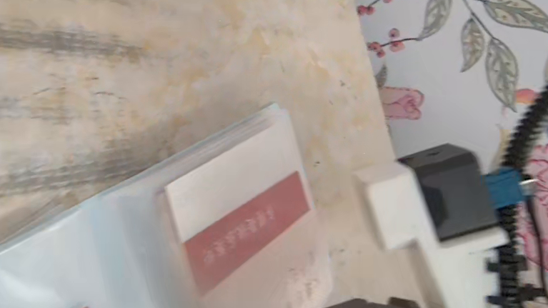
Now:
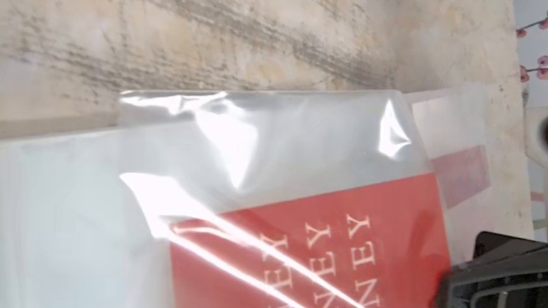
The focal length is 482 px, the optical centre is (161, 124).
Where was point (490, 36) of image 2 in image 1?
[320, 35]
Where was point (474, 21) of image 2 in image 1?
[295, 29]
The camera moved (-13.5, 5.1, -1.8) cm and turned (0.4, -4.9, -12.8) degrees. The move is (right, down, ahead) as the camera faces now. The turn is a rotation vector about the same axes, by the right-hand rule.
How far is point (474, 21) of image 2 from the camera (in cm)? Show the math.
Match in image 1: (295, 29)
Lens distortion: small, but non-square pixels can throw off triangulation
Depth ≈ 51.4 cm
